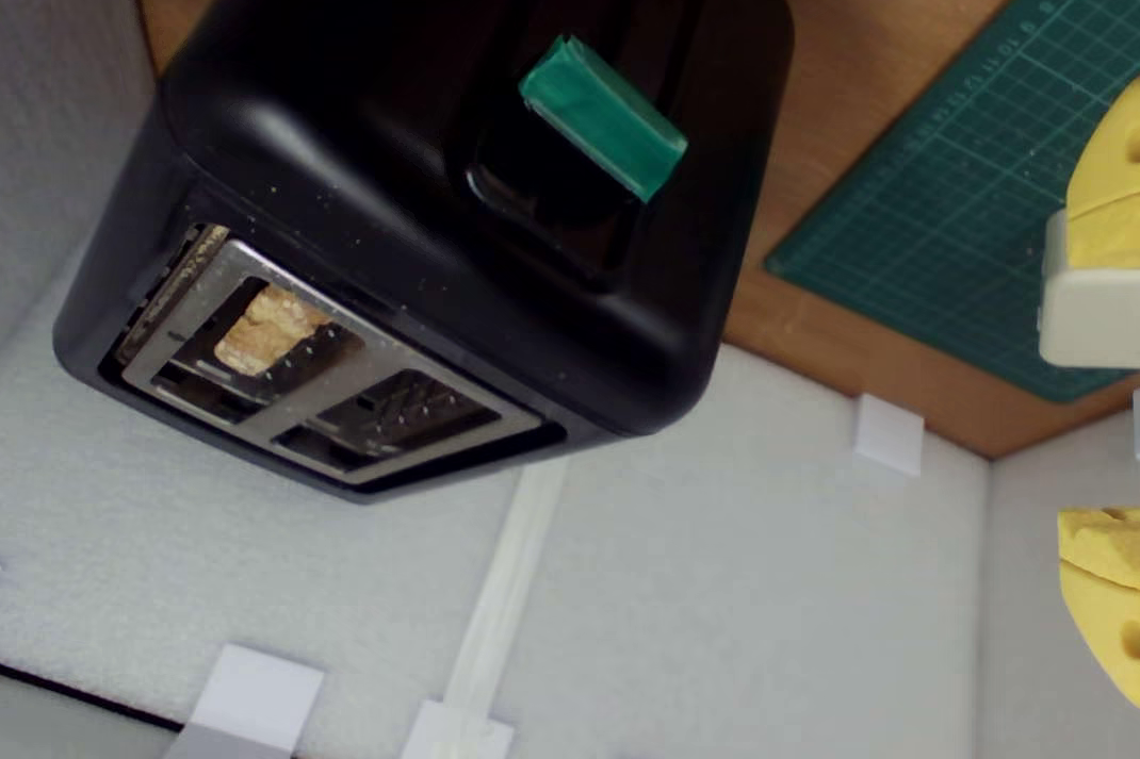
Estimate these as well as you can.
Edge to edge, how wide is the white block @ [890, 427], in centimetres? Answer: 8.5 centimetres.
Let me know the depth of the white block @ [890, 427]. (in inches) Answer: 34.6 inches.
